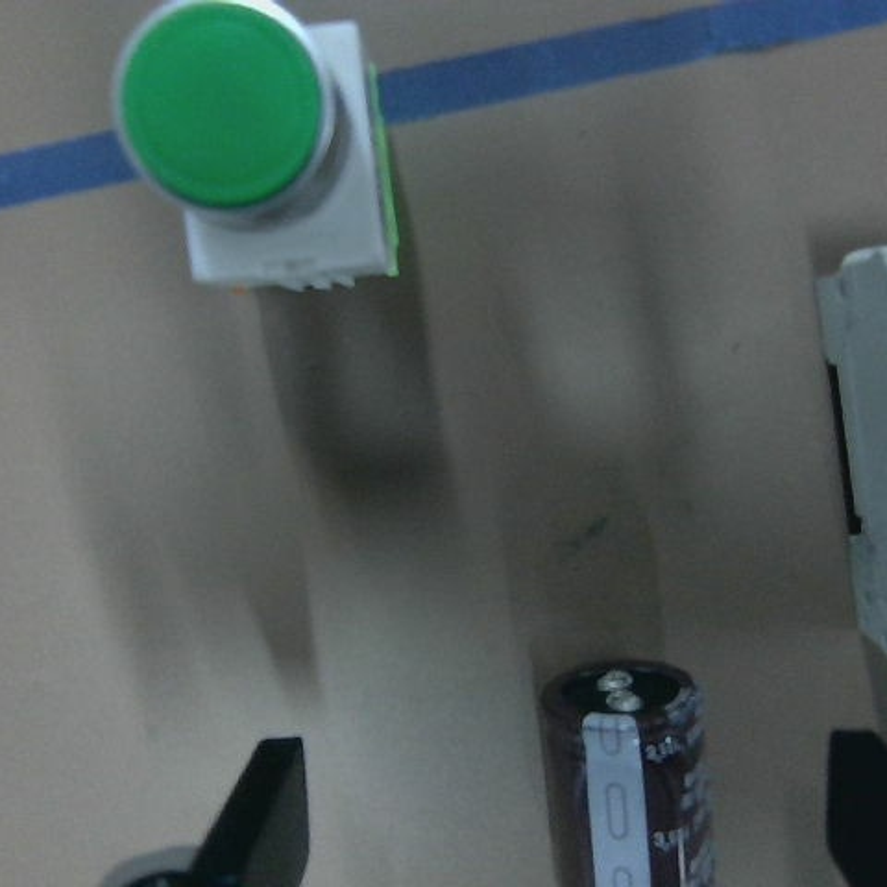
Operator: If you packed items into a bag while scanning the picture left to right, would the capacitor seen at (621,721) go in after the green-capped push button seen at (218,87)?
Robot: Yes
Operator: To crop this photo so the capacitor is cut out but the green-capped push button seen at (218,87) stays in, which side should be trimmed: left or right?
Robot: Right
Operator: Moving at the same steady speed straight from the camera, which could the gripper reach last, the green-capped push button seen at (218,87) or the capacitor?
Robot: The capacitor
